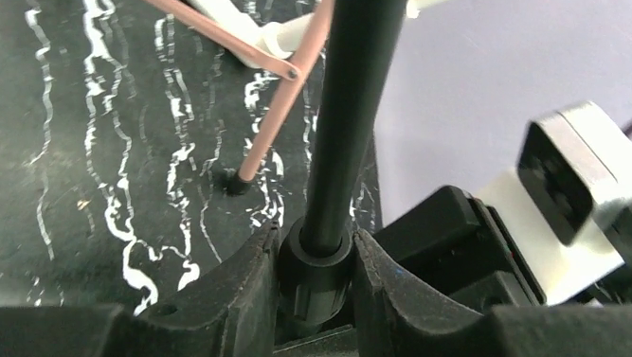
How much further from the lens than point (x=483, y=248) is point (x=153, y=221) (millimetres)?
142 mm

what is distance of point (x=559, y=98) to the camera
Answer in millimetres.
490 mm

i need the depth for point (x=539, y=229)
Answer in millimetres.
171 mm

Can you tell how much farther the camera is from point (x=295, y=4) than from point (x=57, y=38) (millimetres)?
213 mm

What's the camera's distance to point (x=39, y=73) (millimetres)?
264 mm

